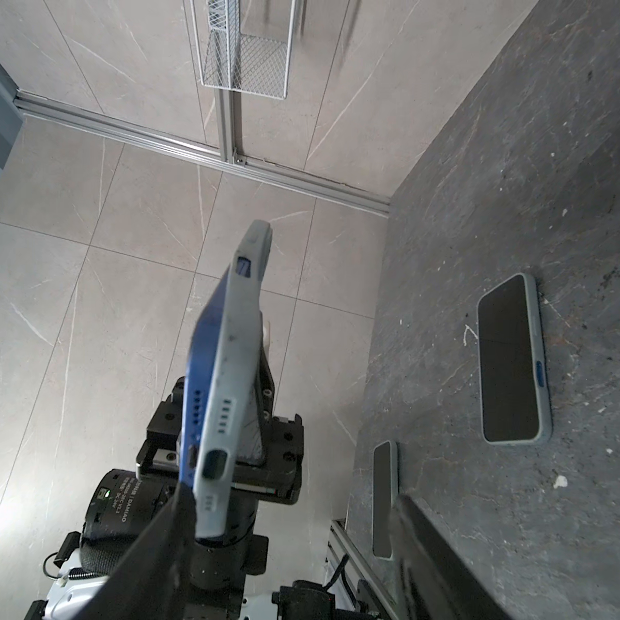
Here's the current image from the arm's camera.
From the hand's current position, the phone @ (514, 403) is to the right.
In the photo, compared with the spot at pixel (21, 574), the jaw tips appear higher.
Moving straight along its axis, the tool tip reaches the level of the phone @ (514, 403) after 18.0 centimeters.
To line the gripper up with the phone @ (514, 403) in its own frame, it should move 20.4 centimeters to the right and 12.3 centimeters down.
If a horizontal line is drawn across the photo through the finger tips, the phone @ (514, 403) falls above it.
